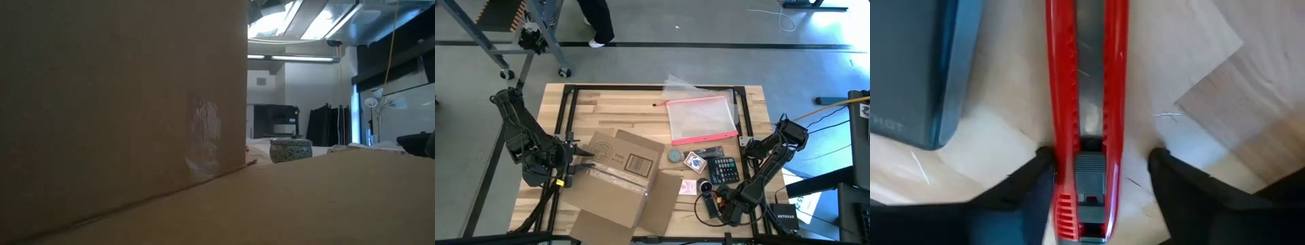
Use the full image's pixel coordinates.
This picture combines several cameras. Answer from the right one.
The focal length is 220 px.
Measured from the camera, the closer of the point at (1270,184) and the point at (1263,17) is the point at (1263,17).
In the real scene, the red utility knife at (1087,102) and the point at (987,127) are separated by four centimetres, point to point.
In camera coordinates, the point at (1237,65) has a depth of eight centimetres.
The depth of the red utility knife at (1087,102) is nine centimetres.
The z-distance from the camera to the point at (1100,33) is seven centimetres.
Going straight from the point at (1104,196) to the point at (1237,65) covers seven centimetres.
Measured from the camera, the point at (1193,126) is nine centimetres away.
